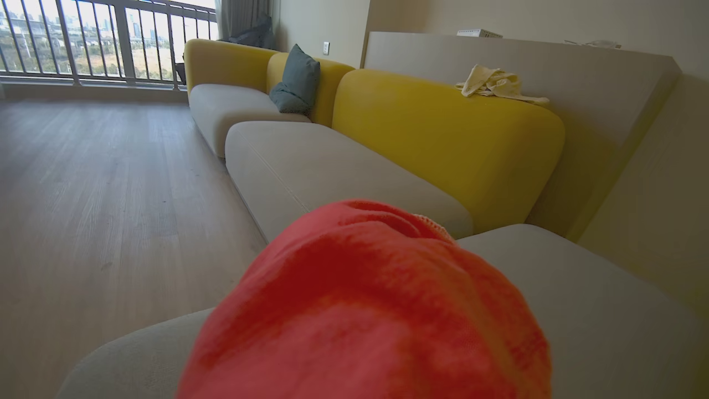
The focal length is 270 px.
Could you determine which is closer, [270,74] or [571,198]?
[571,198]

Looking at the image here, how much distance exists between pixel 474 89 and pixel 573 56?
0.296 meters

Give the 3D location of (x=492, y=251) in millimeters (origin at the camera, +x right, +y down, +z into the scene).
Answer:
(314, 118, 621)

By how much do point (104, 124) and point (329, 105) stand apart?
67.00 inches

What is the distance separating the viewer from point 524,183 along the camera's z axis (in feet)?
2.649

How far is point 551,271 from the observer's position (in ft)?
1.919

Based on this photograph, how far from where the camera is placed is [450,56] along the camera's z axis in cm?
117.9

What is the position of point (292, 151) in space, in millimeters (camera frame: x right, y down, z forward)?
(-224, -174, 996)

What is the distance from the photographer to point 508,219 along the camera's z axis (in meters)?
0.860

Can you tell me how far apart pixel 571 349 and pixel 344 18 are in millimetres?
2055

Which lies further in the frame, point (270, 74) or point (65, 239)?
point (270, 74)

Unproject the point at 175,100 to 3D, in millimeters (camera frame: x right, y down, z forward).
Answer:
(-1818, -1002, 2756)

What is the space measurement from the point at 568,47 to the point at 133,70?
340.4 centimetres

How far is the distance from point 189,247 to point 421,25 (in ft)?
5.649

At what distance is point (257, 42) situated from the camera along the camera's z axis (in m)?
2.662

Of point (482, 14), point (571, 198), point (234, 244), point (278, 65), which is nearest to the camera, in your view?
point (571, 198)

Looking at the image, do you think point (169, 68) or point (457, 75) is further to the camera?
point (169, 68)

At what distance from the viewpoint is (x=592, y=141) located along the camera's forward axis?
798 mm

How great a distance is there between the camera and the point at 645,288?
58.5 centimetres

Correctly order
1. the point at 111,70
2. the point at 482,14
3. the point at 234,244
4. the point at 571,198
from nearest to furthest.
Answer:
the point at 571,198, the point at 234,244, the point at 482,14, the point at 111,70

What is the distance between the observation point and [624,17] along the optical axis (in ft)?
3.059

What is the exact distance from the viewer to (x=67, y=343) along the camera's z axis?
25.03 inches

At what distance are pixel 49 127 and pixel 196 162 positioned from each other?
44.67 inches
